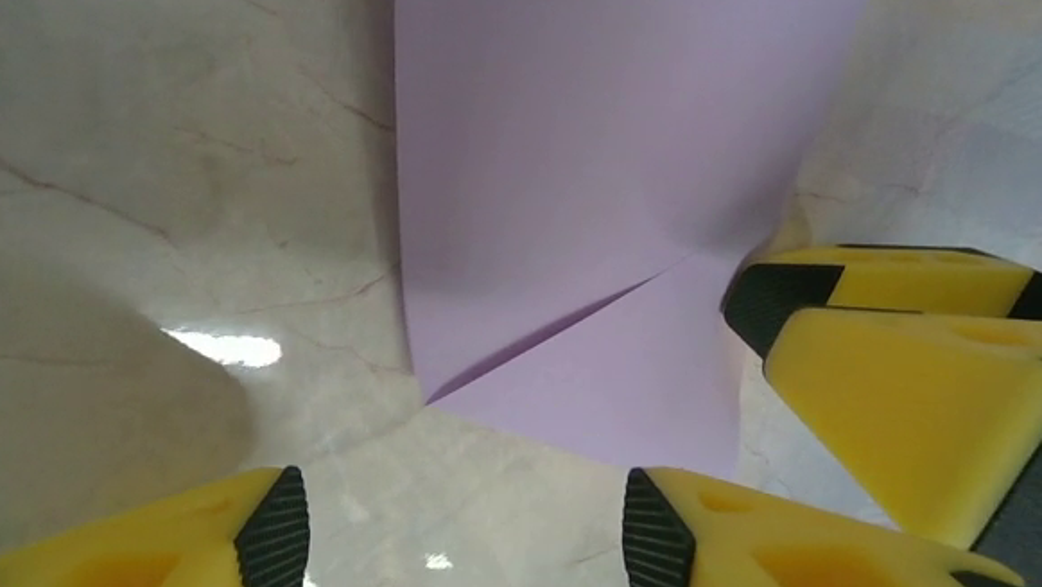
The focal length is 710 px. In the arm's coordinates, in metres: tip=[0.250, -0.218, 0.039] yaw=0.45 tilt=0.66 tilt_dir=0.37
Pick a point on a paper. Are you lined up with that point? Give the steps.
Paper: at (614, 74)
Where the gripper would land, going straight down: (373, 412)
Error right in the image ~ 0.046 m
Error up in the image ~ 0.044 m
Image right, in the arm's axes = (cos(yaw), sin(yaw)) = (cos(0.45), sin(0.45)) = (0.900, 0.435)
Image up, in the arm's axes = (-sin(yaw), cos(yaw)) = (-0.435, 0.900)
Move = error right * image right + error up * image up = 0.046 * (0.900, 0.435) + 0.044 * (-0.435, 0.900) = (0.022, 0.060) m
New position = tip + move = (0.250, -0.218) + (0.022, 0.060) = (0.272, -0.158) m
Distance to move = sqrt(0.022**2 + 0.060**2) = 0.064 m
Lined up (within 0.02 m)? 0.064 >= 0.02, so no
